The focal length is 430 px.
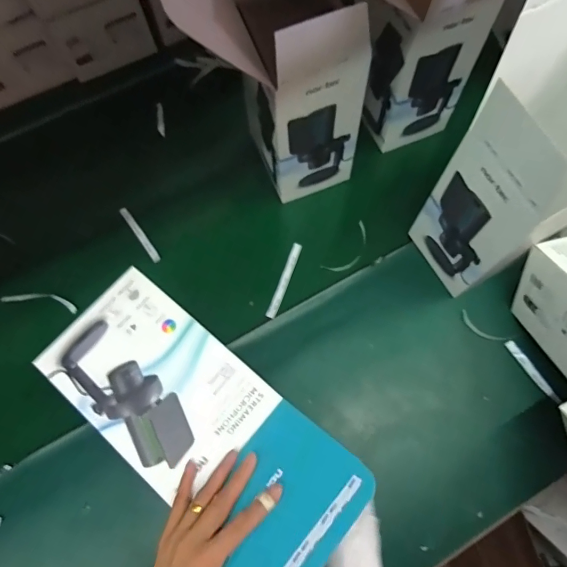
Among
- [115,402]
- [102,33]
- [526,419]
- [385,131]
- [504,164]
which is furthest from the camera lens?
[102,33]

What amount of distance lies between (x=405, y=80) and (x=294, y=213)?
257 millimetres

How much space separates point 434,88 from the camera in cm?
61.4

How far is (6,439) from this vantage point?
744 millimetres

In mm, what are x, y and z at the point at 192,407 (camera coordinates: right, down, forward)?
(-95, 130, 445)

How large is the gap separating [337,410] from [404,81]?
45.2cm

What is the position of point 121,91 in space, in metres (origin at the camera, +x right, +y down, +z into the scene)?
(-0.311, -0.367, 0.816)

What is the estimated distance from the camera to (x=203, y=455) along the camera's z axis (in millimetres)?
429

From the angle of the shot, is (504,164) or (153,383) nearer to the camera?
(504,164)

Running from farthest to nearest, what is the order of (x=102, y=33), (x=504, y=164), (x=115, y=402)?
1. (x=102, y=33)
2. (x=115, y=402)
3. (x=504, y=164)

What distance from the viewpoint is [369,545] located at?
1.282 ft

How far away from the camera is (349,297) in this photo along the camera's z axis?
0.606 m

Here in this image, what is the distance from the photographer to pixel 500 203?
425 mm

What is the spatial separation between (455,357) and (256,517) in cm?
35.2

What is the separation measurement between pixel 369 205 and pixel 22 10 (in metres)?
0.662

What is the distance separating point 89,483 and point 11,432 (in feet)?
1.017

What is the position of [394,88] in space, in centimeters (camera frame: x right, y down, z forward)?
(15.4, -27.2, 59.4)

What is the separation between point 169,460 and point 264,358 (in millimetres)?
187

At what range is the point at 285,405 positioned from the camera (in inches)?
17.27

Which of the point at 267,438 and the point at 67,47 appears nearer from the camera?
the point at 267,438

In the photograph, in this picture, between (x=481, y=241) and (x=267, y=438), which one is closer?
(x=267, y=438)

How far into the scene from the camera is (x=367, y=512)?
1.351 feet

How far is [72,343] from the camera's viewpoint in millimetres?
473
